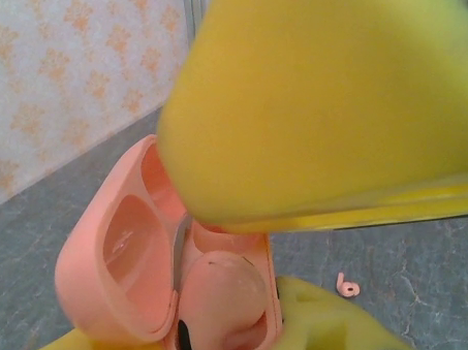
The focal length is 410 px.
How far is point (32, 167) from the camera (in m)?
0.664
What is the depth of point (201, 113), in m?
0.051
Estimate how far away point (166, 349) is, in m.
0.065
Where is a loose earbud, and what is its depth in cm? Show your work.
Location: (347, 285)
Edge pixels: (337, 280), (356, 295)
Apparent size = √((356 - 337)² + (295 - 280)²) = 24 px
Physical size ≈ 2.5 cm
Depth = focal length × physical size / apparent size = 410 × 2.5 / 24 = 42.7 cm
